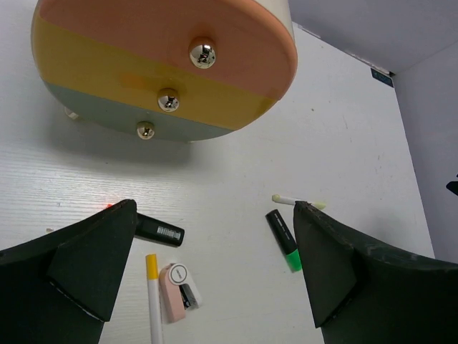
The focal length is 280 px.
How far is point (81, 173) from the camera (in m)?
0.34
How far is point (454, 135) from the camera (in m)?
0.75
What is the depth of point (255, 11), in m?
0.19
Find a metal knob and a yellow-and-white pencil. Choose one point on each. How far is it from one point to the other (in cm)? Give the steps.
Metal knob: pixel (167, 97), depth ≈ 26.1 cm
Yellow-and-white pencil: pixel (152, 261), depth ≈ 35.1 cm
Gap across the image ≈ 18.5 cm
Depth gap = 35.1 - 26.1 = 9.0 cm
Total distance = √(gap across the image² + depth gap²) = √(18.5² + 9.0²) = 20.6 cm
